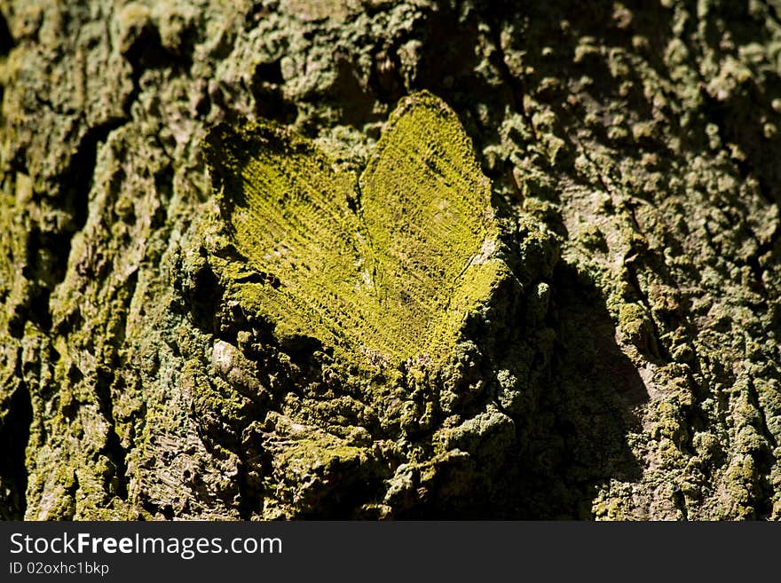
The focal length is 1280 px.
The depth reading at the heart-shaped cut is 33.7 centimetres.
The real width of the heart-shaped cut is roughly 8.0 centimetres.
